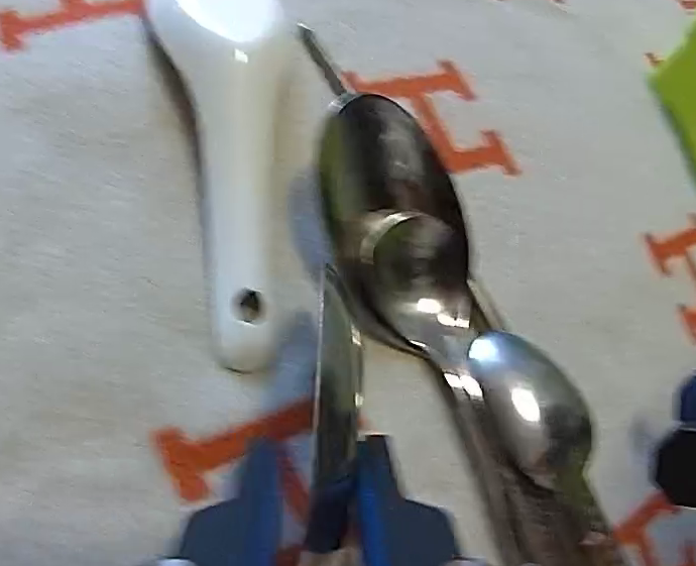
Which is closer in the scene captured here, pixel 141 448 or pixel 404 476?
pixel 141 448

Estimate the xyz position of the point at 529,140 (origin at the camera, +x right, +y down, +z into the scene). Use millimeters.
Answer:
(62, -48, 201)

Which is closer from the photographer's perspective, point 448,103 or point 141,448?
point 141,448

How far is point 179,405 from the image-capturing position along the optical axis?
0.426 feet

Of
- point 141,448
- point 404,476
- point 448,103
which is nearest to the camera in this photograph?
point 141,448

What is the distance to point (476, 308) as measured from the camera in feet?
0.529

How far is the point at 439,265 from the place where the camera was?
153 mm

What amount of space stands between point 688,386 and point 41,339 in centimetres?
16.7

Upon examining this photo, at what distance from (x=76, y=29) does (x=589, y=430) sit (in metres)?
0.177

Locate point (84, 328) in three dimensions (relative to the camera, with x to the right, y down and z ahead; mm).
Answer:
(-58, 10, 127)

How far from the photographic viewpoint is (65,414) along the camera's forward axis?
120 mm

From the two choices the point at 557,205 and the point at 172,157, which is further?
the point at 557,205

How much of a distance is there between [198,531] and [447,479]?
0.259 feet

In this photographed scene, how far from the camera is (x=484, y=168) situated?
18.8 centimetres

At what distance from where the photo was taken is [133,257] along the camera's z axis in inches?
5.38

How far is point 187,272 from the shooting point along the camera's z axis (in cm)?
14.0

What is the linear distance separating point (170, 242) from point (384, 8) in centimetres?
11.4

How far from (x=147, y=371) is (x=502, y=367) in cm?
8.6

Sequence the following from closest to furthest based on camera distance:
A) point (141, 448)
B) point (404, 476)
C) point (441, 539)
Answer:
point (441, 539), point (141, 448), point (404, 476)

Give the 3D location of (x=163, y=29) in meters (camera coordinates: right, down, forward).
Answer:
(-0.047, -0.066, 0.147)

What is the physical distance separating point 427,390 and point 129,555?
0.269 ft

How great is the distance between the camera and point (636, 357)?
0.189 m

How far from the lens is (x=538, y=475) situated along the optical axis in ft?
0.481
